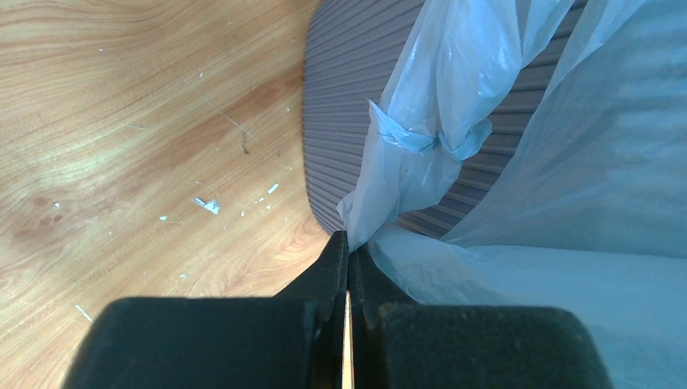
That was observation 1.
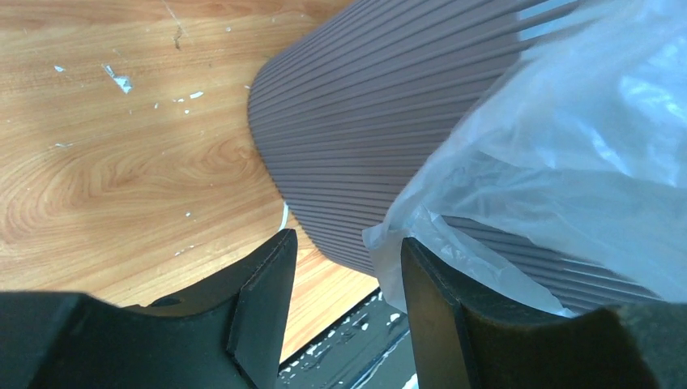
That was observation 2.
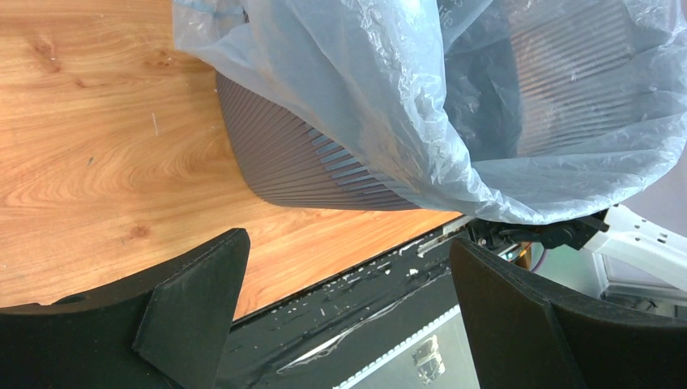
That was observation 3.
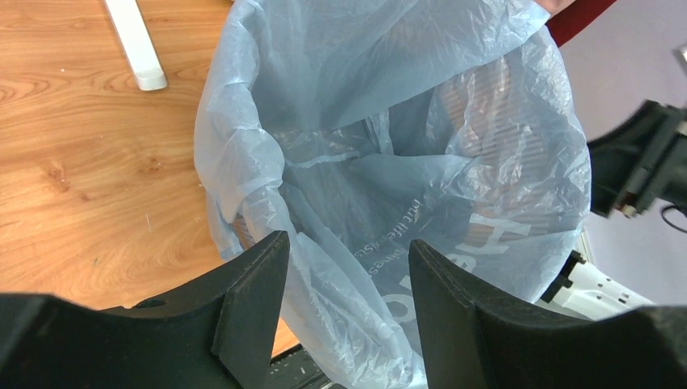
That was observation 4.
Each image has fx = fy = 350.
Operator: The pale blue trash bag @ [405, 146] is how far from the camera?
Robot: 0.412m
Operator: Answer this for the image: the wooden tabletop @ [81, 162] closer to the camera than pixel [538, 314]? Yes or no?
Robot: no
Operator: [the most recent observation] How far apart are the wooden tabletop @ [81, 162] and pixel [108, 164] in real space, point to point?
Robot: 0.024m
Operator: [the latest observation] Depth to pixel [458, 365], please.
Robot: 0.078m
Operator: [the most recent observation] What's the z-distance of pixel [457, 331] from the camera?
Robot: 0.080m
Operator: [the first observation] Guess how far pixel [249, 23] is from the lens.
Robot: 0.214m
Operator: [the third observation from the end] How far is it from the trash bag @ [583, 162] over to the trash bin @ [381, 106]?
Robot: 0.081m
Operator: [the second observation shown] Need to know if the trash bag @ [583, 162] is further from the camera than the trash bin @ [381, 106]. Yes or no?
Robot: no
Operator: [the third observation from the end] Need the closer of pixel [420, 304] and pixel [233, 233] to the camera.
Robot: pixel [420, 304]
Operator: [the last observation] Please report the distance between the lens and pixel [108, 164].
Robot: 0.385m
